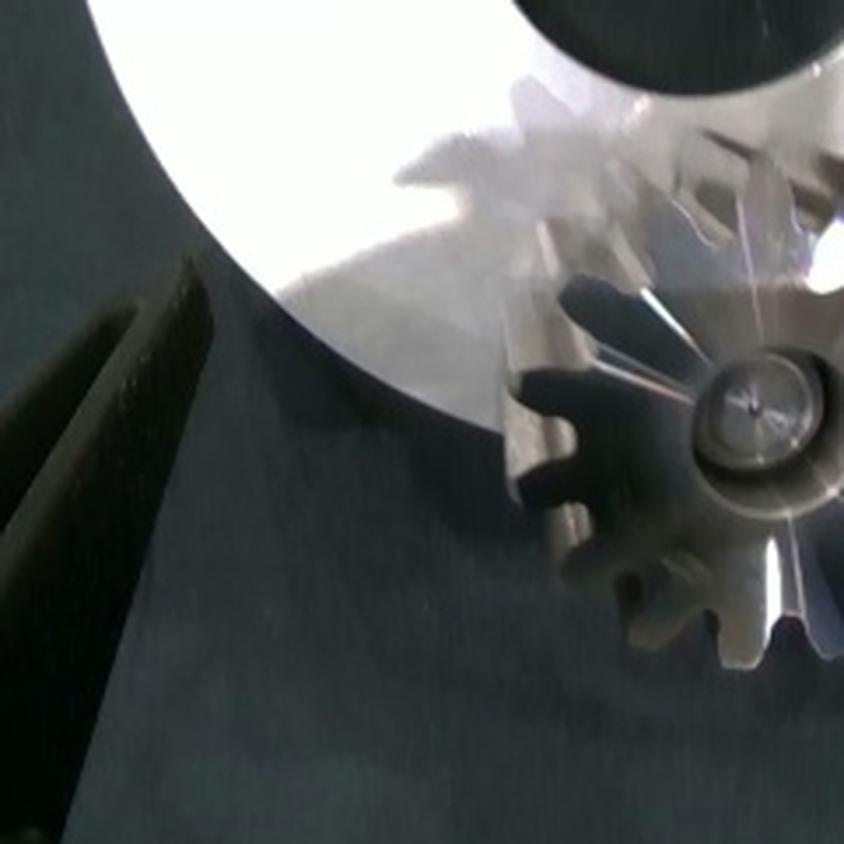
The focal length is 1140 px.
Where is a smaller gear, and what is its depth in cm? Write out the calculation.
Position in the image: (719, 450)
Edges: (766, 155), (766, 653)
Apparent size = 653 − 155 = 498 px
Actual size ≈ 5.1 cm
Distance = focal length × actual size ÷ apparent size = 1140 × 5.1 ÷ 498 = 11.7 cm
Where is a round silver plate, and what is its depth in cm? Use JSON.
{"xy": [376, 127], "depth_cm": 12.8}
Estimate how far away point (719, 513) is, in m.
0.110
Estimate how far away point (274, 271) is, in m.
0.131
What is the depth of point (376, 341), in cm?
13.3
